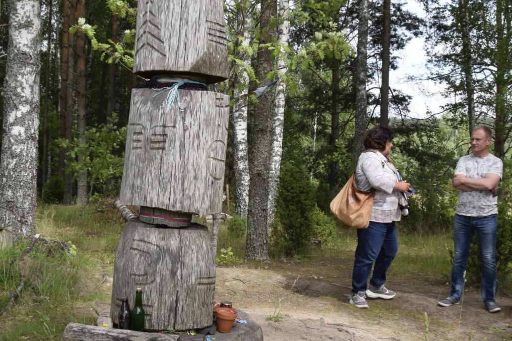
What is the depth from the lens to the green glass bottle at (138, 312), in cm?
360.0
